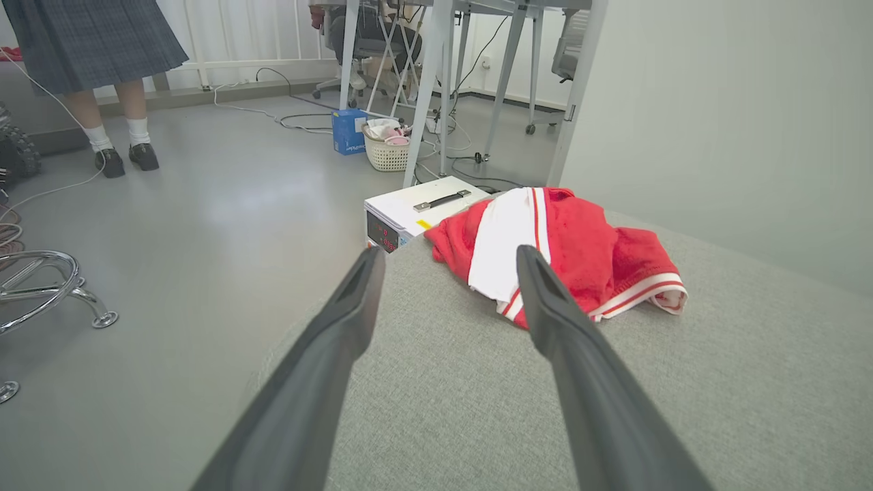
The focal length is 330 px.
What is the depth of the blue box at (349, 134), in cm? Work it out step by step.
Actual size ≈ 21.5 cm
Edge pixels: (349, 109), (349, 154)
Size in the image = 154 − 109 = 45 px
Distance from the camera = focal length × actual size ÷ size in the image = 330 × 21.5 ÷ 45 = 157.7 cm
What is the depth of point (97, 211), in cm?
116.7
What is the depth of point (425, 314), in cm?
30.3
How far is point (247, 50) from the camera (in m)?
2.488
